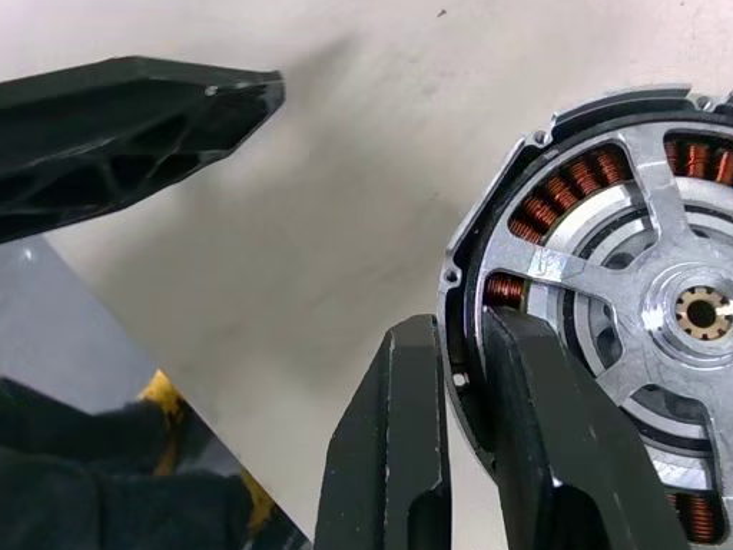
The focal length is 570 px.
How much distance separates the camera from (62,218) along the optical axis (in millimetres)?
115

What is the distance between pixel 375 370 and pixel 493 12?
12.9 cm

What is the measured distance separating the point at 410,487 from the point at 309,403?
9.5cm

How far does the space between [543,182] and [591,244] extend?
0.014 m

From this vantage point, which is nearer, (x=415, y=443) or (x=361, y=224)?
(x=415, y=443)

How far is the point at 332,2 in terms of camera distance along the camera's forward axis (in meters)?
0.189

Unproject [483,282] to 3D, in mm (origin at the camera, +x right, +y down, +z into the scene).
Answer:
(20, 1, 97)

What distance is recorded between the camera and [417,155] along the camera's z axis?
0.161 meters

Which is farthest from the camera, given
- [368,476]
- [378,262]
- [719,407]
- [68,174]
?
[378,262]

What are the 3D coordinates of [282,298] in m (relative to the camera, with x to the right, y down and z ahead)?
(-0.024, 0.007, 0.164)

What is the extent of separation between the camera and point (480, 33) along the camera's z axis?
0.163 metres

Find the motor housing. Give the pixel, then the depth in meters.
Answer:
(686, 312), 0.089 meters

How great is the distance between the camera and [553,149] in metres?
0.098

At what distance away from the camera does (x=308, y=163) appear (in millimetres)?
174

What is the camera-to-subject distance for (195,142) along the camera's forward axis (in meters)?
0.116

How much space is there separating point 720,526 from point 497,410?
37 millimetres

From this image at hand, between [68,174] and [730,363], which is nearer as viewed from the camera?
[730,363]

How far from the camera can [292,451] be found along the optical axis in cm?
14.9
